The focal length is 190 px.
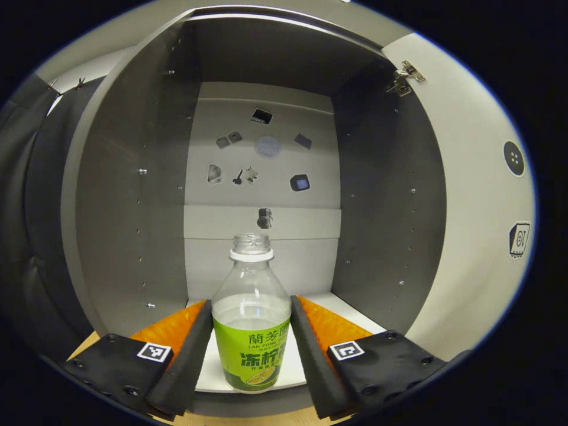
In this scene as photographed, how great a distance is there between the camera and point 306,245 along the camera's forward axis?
43.3 centimetres

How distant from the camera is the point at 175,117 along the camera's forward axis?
23.5cm

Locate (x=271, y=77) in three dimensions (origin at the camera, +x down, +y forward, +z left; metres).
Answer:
(-0.398, 0.371, 0.010)

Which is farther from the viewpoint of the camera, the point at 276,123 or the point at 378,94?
the point at 276,123

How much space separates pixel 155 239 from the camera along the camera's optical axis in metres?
0.202

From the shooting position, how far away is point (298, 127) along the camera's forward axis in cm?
43.5

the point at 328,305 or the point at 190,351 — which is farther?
the point at 328,305

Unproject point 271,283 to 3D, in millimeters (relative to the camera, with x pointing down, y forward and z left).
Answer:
(56, 125, 7)

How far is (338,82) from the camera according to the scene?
1.212 feet

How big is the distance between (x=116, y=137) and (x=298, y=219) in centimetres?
37.7

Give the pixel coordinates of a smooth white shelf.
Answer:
(286, 367)

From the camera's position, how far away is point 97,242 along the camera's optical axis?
8.3cm

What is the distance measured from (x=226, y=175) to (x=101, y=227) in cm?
31.2

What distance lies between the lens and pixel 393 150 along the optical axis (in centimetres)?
28.7

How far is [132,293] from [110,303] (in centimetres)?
4.4

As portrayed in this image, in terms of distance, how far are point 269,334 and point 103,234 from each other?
0.484 feet

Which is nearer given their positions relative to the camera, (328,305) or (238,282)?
(238,282)

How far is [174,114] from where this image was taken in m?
0.229
